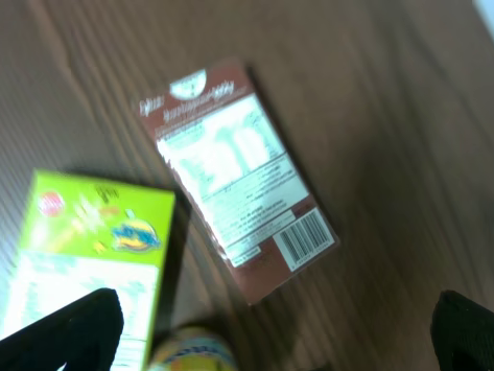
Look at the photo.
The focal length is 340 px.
Suppose a sheet of paper hides the photo's left half. Would most of the green snack box located at <96, 226> be hidden?
yes
Which way should the green snack box located at <96, 226> slide to get farther from the centre of the photo, right or left?
left
